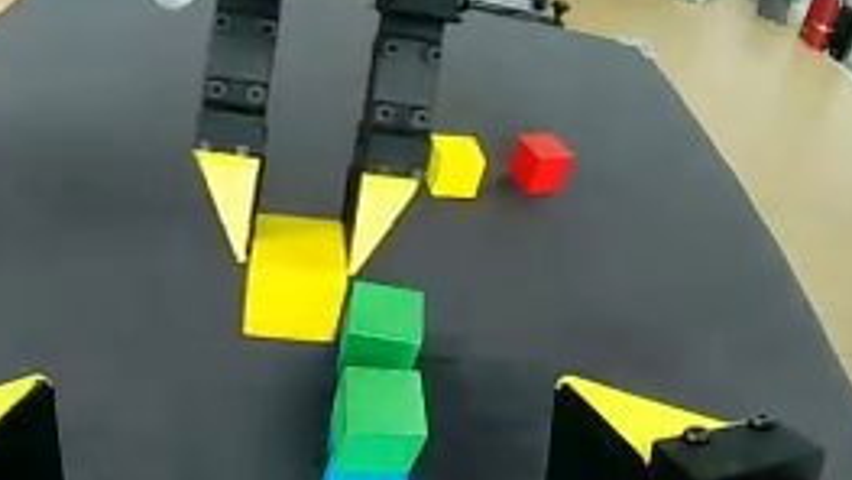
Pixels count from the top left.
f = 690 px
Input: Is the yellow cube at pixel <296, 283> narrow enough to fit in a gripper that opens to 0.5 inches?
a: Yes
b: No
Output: b
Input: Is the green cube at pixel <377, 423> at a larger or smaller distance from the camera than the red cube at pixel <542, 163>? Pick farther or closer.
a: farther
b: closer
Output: b
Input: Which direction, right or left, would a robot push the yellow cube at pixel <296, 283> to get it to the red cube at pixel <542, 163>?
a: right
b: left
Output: a
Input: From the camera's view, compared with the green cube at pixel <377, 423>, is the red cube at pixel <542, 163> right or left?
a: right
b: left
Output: a
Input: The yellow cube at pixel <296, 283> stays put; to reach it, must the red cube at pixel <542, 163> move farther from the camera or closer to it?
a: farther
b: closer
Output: b
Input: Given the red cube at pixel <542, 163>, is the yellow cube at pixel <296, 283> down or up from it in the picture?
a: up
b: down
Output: b
